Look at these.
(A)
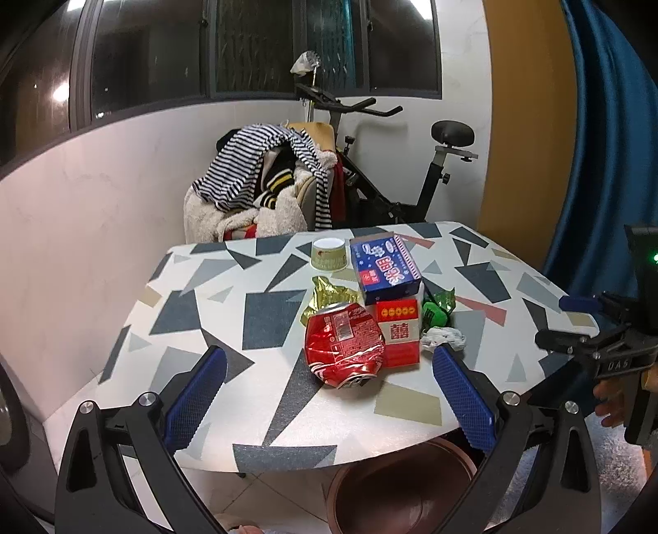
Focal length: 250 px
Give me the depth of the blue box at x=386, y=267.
~33.8 cm
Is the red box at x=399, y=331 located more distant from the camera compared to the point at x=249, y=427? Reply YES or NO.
YES
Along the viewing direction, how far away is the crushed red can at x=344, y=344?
~30.8 cm
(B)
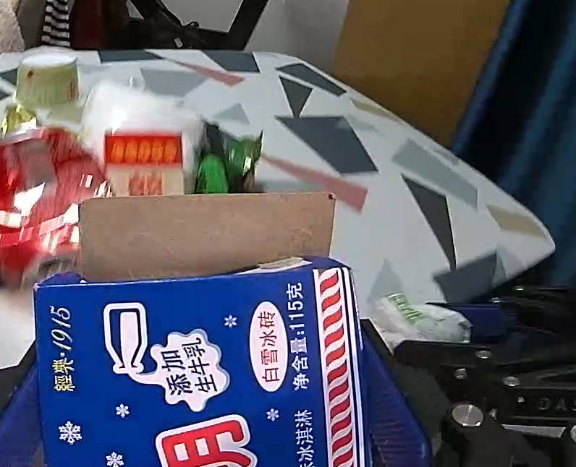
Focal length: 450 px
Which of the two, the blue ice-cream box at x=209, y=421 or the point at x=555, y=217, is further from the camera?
The point at x=555, y=217
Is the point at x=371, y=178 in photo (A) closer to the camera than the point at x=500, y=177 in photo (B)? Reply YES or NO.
NO
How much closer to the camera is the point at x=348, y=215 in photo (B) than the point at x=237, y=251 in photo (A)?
20.8 cm
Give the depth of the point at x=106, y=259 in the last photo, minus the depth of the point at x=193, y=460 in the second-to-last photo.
-9.1 cm
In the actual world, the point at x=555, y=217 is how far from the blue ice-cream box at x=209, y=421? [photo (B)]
~64.2 cm
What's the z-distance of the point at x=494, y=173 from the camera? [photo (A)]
~63.1 cm
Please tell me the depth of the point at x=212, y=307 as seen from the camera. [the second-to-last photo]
~44.9 cm
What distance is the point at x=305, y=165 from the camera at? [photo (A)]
~86.2 cm
